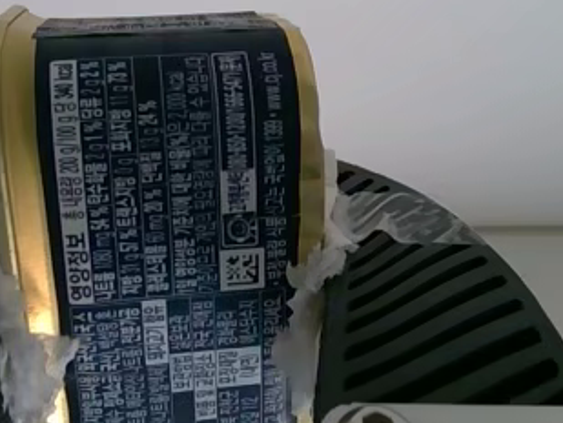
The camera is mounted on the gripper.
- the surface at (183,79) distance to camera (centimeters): 10
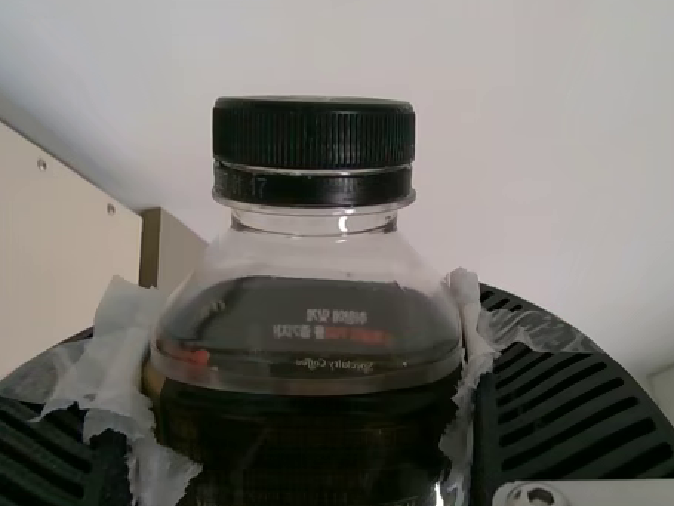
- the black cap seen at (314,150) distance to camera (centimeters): 9
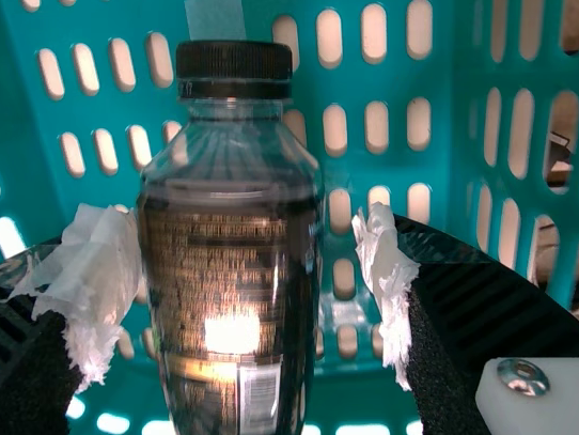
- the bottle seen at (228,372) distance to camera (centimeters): 15
